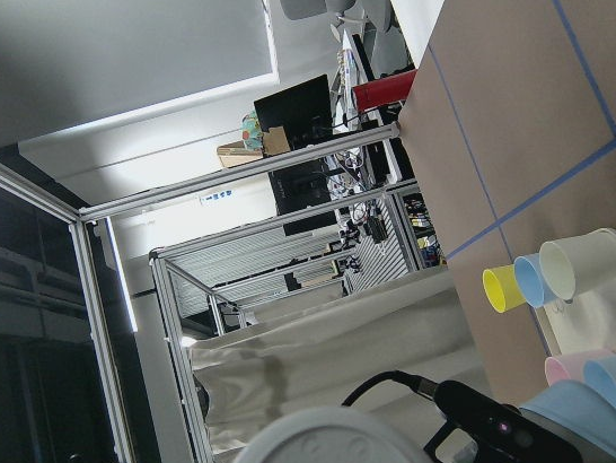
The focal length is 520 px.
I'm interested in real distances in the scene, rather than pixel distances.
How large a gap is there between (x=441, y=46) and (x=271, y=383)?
132.8cm

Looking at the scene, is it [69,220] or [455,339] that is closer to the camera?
[69,220]

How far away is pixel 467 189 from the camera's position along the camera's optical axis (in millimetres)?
1104

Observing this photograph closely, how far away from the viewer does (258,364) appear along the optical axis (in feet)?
6.24

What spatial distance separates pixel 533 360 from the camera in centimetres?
102.2

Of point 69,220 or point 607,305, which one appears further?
point 69,220

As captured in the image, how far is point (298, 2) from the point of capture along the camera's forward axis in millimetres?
2988

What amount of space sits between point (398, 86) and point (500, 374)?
0.75 m

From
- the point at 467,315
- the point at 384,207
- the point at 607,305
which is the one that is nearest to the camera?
the point at 607,305

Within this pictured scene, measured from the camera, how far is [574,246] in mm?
644

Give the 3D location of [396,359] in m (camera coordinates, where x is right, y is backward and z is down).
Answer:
(0.326, -1.911, 0.472)

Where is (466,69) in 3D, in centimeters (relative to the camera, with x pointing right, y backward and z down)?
(28.7, -94.9, -29.3)

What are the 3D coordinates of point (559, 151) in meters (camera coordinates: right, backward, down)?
(0.354, -0.735, -0.112)

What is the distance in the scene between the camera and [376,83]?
1354 millimetres

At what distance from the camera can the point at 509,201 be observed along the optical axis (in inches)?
36.57

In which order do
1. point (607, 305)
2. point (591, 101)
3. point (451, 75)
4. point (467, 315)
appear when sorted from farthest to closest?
point (467, 315), point (451, 75), point (607, 305), point (591, 101)

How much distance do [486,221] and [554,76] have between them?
0.41m

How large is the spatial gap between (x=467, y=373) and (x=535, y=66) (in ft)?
4.43

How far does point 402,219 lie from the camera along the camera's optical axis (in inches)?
80.90

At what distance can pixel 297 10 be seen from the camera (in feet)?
9.90

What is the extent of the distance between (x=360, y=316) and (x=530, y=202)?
113.7 centimetres

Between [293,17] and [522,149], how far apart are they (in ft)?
8.23

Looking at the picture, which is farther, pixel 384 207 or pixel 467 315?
pixel 384 207
